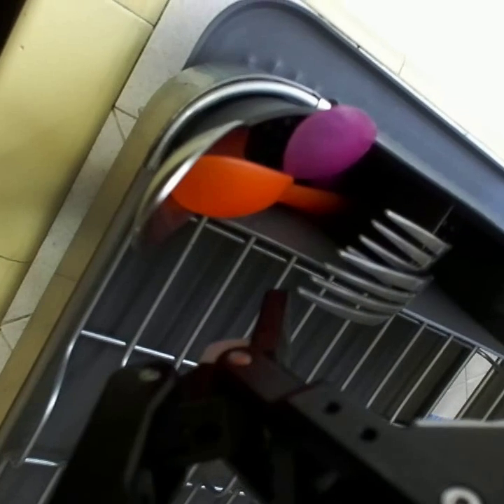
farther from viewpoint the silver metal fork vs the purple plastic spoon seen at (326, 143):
silver metal fork
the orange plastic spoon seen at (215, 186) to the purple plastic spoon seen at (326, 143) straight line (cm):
3.7
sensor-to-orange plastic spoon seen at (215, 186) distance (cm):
14.8
